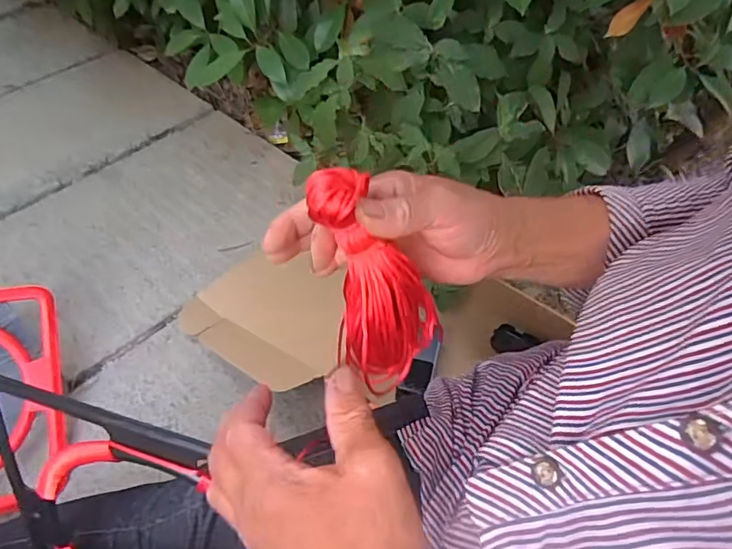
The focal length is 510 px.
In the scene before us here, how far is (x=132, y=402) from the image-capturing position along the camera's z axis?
81.6cm

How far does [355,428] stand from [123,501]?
0.418m

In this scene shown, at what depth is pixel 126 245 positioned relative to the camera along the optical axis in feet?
3.376

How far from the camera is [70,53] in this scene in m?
1.594

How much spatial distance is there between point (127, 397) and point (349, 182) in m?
0.706

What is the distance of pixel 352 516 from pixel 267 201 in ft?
3.134

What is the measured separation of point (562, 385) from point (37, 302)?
81.4 cm

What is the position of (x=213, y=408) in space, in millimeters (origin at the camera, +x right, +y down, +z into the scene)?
(-244, 214, 813)

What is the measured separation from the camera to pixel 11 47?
5.077ft

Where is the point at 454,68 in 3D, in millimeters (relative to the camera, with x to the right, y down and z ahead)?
(111, -258, 640)

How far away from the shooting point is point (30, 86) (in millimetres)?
1338

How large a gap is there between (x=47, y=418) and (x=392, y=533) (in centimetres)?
72.7

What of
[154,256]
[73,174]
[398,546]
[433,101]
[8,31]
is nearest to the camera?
[398,546]

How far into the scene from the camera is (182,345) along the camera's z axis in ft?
2.894

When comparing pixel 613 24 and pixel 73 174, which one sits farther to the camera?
pixel 73 174

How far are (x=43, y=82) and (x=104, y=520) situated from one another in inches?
50.09

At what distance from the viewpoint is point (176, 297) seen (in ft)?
3.122

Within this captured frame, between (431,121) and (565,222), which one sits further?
(431,121)

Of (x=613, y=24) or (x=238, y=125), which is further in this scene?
(x=238, y=125)

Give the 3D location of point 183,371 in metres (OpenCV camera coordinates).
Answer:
(-0.305, 0.161, 0.852)

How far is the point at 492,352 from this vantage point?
0.874 meters

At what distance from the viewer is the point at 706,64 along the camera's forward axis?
0.663 metres

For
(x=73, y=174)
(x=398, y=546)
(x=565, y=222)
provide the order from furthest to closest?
(x=73, y=174) → (x=565, y=222) → (x=398, y=546)
